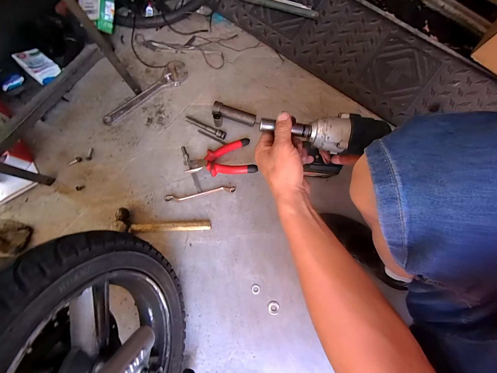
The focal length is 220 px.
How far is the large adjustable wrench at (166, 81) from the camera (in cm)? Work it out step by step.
Edge pixels: (107, 126), (184, 63)
True span across the view ≈ 29.4 cm
Apparent span = √((184 - 107)² + (126 - 63)²) = 99 px
Depth = focal length × true span / apparent span = 220 × 29.4 / 99 = 65.3 cm
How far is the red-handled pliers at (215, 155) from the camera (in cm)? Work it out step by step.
Edge pixels: (189, 161), (248, 144)
True span across the view ≈ 16.5 cm
Apparent span = √((248 - 189)² + (161 - 144)²) = 61 px
Depth = focal length × true span / apparent span = 220 × 16.5 / 61 = 59.5 cm
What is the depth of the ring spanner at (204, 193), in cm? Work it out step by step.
Edge pixels: (164, 199), (236, 187)
True span across the view ≈ 19.1 cm
Apparent span = √((236 - 164)² + (199 - 187)²) = 73 px
Depth = focal length × true span / apparent span = 220 × 19.1 / 73 = 57.6 cm
